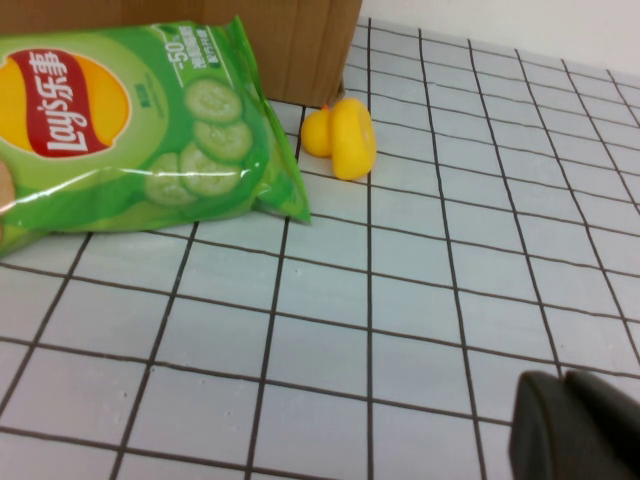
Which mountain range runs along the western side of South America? The Andes run along the western side of South America.
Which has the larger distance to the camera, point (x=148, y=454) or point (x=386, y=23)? point (x=386, y=23)
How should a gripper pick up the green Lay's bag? Pinch it gently by an edge so the chips inside don't get crushed.
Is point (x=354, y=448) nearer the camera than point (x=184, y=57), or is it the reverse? point (x=354, y=448)
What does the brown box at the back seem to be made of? Cardboard
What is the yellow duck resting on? A white surface with black grid lines
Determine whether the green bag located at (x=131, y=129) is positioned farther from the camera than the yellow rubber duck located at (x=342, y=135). nope
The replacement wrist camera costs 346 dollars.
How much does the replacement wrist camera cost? 346 dollars
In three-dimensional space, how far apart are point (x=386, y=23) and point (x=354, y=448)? 0.443 m
